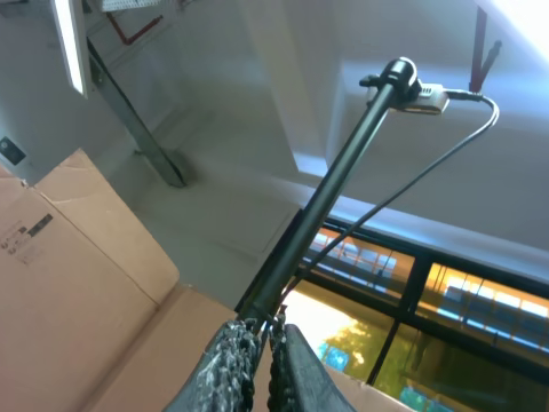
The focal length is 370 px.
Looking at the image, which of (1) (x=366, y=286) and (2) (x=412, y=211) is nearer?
(2) (x=412, y=211)

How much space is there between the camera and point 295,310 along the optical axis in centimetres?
323.9

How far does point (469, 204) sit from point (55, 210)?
2.647m

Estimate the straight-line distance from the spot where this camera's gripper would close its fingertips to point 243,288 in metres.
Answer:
3.279

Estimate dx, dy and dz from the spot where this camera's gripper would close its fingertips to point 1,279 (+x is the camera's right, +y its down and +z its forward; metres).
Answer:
(-0.642, 0.140, 0.762)

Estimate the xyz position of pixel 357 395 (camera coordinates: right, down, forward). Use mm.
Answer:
(208, 476, 935)

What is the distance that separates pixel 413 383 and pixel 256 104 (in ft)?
8.709

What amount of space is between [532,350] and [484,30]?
2.252m

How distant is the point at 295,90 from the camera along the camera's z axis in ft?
7.873

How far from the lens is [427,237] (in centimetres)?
312.0

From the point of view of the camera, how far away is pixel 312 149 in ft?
9.513

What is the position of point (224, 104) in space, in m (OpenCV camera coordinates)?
(-0.505, -1.028, 3.754)

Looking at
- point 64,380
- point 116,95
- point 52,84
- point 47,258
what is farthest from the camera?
point 52,84

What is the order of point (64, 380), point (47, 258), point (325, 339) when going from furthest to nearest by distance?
point (325, 339) > point (64, 380) > point (47, 258)

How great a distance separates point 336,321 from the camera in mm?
3091

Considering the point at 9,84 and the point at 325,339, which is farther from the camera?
the point at 9,84

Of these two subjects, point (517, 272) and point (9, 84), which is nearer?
point (517, 272)

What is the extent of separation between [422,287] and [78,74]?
3352 mm

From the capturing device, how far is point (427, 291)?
120.49 inches

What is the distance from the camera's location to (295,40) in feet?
6.780

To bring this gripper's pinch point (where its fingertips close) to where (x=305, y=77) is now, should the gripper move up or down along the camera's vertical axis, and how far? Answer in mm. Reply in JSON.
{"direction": "up", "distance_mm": 817}

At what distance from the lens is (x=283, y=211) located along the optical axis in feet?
12.130

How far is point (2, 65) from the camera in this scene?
329.1 centimetres

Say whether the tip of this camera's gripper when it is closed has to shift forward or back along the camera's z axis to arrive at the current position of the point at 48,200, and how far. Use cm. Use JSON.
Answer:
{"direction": "forward", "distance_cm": 80.2}

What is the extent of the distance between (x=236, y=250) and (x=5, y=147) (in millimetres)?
2430

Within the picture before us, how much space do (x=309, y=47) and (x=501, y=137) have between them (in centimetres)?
125.8

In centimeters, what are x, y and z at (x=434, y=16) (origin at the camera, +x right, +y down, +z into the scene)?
(78.1, -92.8, 181.4)
